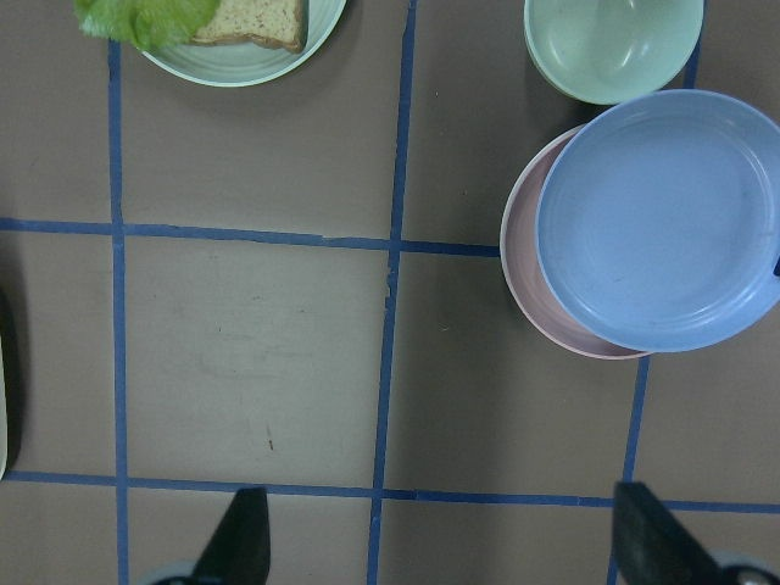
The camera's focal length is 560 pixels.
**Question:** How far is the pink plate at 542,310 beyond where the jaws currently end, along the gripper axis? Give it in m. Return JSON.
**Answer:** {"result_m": 0.338}

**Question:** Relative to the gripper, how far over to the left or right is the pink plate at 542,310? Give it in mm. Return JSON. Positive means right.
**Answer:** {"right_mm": 119}

